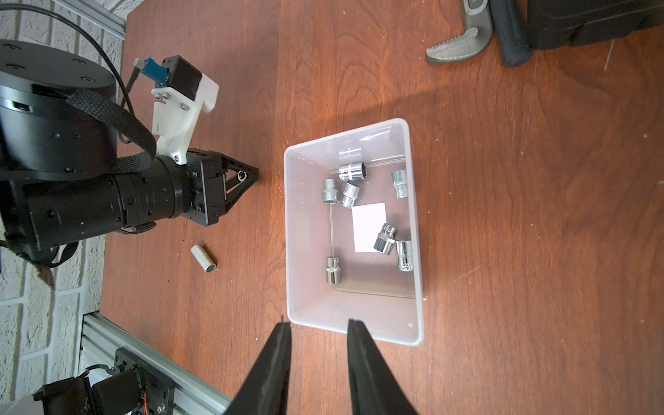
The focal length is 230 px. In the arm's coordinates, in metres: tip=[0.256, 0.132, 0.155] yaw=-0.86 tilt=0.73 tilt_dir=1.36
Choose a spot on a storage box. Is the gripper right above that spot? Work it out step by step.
Storage box: pixel (291, 233)
Where the gripper would land: (395, 274)
Offset right in the image: about -0.078 m
Offset up in the image: about 0.037 m
Image right, in the arm's axes = (cos(yaw), sin(yaw)) = (cos(-0.86), sin(-0.86)) = (0.652, -0.758)
Image up, in the arm's axes = (-sin(yaw), cos(yaw)) = (0.758, 0.652)
Move = offset right * image right + offset up * image up = -0.078 * (0.652, -0.758) + 0.037 * (0.758, 0.652) = (-0.023, 0.083) m
Target = tip + move = (0.256, 0.132) + (-0.023, 0.083) = (0.233, 0.215) m
Distance to move = sqrt((-0.023)^2 + 0.083^2) = 0.086 m
Lined up (within 0.02 m)? 0.086 >= 0.02, so no
